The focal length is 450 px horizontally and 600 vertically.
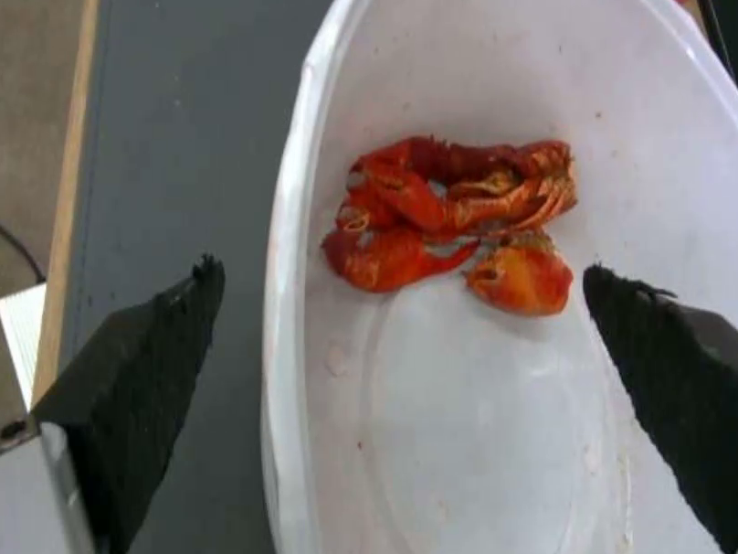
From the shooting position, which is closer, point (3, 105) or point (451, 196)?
point (451, 196)

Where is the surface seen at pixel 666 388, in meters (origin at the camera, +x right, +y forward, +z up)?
(0.064, 0.095, -0.018)

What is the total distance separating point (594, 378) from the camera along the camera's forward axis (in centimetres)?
21.9

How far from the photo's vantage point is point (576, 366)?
22.0cm

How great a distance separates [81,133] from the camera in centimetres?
15.7

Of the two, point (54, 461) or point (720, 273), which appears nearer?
point (54, 461)

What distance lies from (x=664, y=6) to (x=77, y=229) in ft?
0.73

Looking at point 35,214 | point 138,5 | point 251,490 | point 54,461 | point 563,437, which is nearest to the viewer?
point 54,461

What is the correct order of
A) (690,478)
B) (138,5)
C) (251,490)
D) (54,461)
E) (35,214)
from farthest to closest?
1. (35,214)
2. (138,5)
3. (251,490)
4. (690,478)
5. (54,461)

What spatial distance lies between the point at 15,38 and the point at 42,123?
0.472 ft

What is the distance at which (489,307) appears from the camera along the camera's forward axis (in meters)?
0.21

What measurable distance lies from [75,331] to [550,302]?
0.19 metres

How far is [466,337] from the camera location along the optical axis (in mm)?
207

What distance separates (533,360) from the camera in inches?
8.60

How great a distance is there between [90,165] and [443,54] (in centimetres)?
13.4

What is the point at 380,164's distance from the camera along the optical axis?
0.611 ft

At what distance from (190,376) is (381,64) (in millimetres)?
101

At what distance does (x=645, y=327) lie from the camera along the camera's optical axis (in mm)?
101

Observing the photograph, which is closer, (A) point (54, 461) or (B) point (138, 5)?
(A) point (54, 461)

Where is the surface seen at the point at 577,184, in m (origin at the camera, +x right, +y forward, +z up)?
(0.098, 0.206, 0.033)

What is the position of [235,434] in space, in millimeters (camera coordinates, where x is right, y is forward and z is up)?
(-48, 158, -42)

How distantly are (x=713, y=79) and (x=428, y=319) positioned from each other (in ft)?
0.44

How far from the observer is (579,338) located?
0.732 ft
